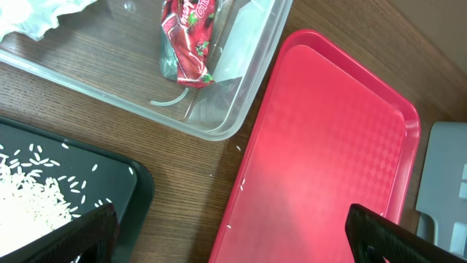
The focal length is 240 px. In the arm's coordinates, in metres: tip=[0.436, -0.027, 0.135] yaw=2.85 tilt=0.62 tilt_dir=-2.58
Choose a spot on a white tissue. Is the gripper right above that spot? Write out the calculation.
White tissue: at (28, 15)
Going straight down, the gripper lands at: (168, 167)
Error right in the picture ~ -0.096 m
Error up in the picture ~ 0.108 m
Picture right, in the arm's axes = (cos(yaw), sin(yaw)) = (cos(2.85), sin(2.85)) = (-0.958, 0.287)
Picture up, in the arm's axes = (-sin(yaw), cos(yaw)) = (-0.287, -0.958)
Move = error right * picture right + error up * picture up = -0.096 * (-0.958, 0.287) + 0.108 * (-0.287, -0.958) = (0.061, -0.131) m
New position = tip + move = (0.436, -0.027) + (0.061, -0.131) = (0.497, -0.158) m
Distance to move = sqrt(0.061**2 + (-0.131)**2) = 0.145 m
Lined up (within 0.02 m)? 0.145 >= 0.02, so no
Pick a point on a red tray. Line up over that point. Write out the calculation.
Red tray: at (330, 154)
Going straight down, the gripper lands at: (168, 167)
Error right in the picture ~ 0.211 m
Error up in the picture ~ 0.005 m
Picture right, in the arm's axes = (cos(yaw), sin(yaw)) = (cos(2.85), sin(2.85)) = (-0.958, 0.287)
Picture up, in the arm's axes = (-sin(yaw), cos(yaw)) = (-0.287, -0.958)
Move = error right * picture right + error up * picture up = 0.211 * (-0.958, 0.287) + 0.005 * (-0.287, -0.958) = (-0.204, 0.056) m
New position = tip + move = (0.436, -0.027) + (-0.204, 0.056) = (0.232, 0.029) m
Distance to move = sqrt((-0.204)**2 + 0.056**2) = 0.212 m
Lined up before moving (within 0.02 m)? 0.212 >= 0.02, so no
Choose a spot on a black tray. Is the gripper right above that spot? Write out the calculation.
Black tray: at (135, 210)
Going straight down, the gripper lands at: (168, 167)
Error right in the picture ~ -0.029 m
Error up in the picture ~ -0.038 m
Picture right, in the arm's axes = (cos(yaw), sin(yaw)) = (cos(2.85), sin(2.85)) = (-0.958, 0.287)
Picture up, in the arm's axes = (-sin(yaw), cos(yaw)) = (-0.287, -0.958)
Move = error right * picture right + error up * picture up = -0.029 * (-0.958, 0.287) + (-0.038) * (-0.287, -0.958) = (0.039, 0.028) m
New position = tip + move = (0.436, -0.027) + (0.039, 0.028) = (0.475, 0.001) m
Distance to move = sqrt(0.039**2 + 0.028**2) = 0.048 m
Lined up (within 0.02 m)? 0.048 >= 0.02, so no
